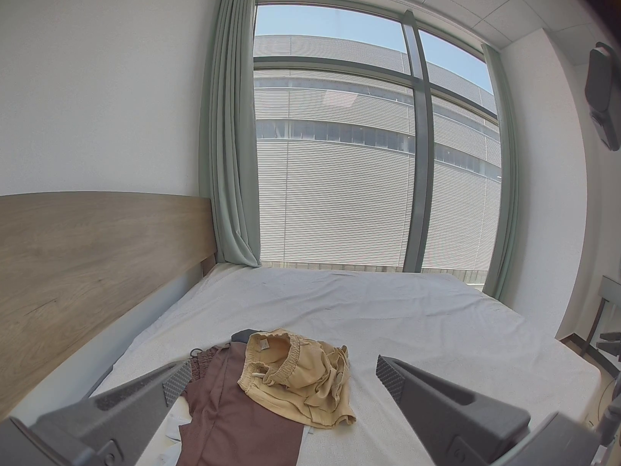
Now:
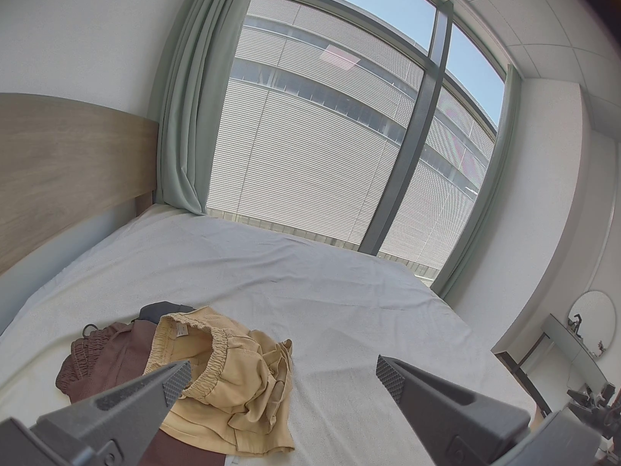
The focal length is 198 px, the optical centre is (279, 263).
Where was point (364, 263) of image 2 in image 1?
[408, 282]
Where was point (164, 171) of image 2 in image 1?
[222, 236]
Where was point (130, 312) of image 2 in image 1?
[223, 339]
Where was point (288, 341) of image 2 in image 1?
[344, 346]
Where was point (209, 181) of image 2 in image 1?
[259, 238]
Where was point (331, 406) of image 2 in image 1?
[384, 392]
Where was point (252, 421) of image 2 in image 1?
[321, 397]
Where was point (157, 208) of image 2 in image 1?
[221, 267]
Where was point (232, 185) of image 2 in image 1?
[276, 235]
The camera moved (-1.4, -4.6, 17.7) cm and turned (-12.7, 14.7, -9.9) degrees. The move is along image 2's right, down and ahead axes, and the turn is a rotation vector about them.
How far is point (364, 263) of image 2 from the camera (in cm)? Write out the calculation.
In image 1: (408, 282)
Lens distortion: too large to triangulate
Depth by eye ≈ 124.4 cm
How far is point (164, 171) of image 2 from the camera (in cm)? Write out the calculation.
In image 1: (222, 236)
Lens distortion: too large to triangulate
Depth by eye ≈ 92.4 cm
